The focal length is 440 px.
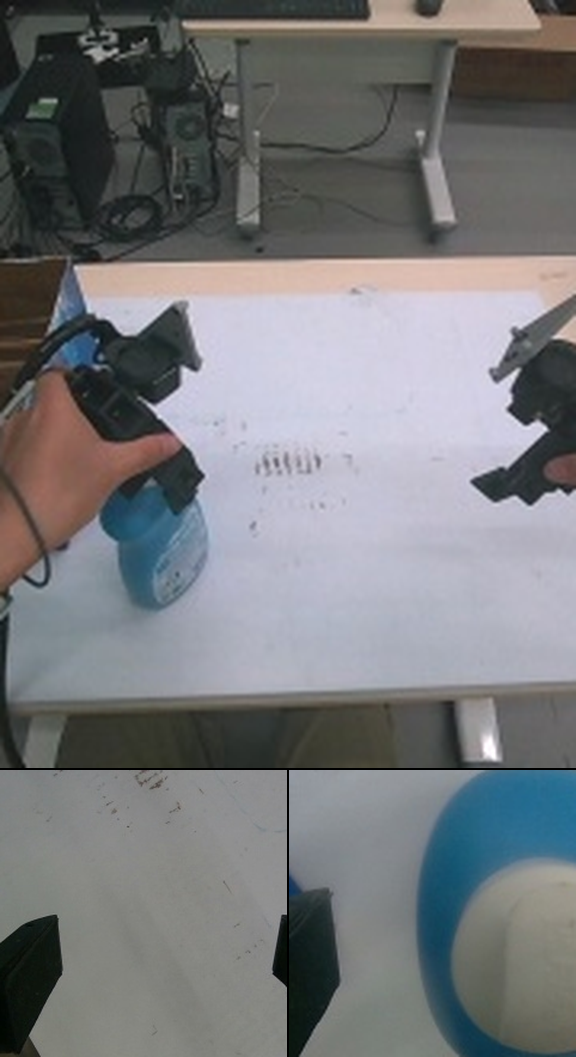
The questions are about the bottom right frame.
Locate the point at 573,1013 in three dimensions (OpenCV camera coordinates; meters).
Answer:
(0.022, 0.015, 0.067)

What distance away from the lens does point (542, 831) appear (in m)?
0.081

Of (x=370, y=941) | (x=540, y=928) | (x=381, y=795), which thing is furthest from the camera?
(x=370, y=941)

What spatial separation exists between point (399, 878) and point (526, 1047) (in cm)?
19.7

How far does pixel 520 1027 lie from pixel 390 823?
0.201 meters

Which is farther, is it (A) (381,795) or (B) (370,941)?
(B) (370,941)

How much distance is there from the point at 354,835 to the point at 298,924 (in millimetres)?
181

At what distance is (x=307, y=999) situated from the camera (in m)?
0.091

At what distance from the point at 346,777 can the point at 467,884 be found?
0.635ft

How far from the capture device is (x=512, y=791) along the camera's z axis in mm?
93

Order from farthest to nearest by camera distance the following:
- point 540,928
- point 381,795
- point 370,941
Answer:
point 370,941 → point 381,795 → point 540,928

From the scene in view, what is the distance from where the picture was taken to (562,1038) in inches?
2.76

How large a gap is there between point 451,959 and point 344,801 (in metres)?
0.200

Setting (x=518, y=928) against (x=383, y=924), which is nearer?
(x=518, y=928)

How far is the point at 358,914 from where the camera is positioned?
0.271m

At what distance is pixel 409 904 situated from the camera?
10.49 inches

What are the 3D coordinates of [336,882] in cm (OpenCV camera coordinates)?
(-5.6, -1.9, 26.6)

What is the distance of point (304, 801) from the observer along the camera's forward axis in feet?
0.842

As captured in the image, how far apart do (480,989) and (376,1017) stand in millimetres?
227

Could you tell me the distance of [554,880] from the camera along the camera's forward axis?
0.067m

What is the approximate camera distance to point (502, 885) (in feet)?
0.229

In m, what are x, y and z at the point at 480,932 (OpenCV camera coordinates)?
(0.008, 0.003, 0.069)

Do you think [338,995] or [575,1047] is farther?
[338,995]
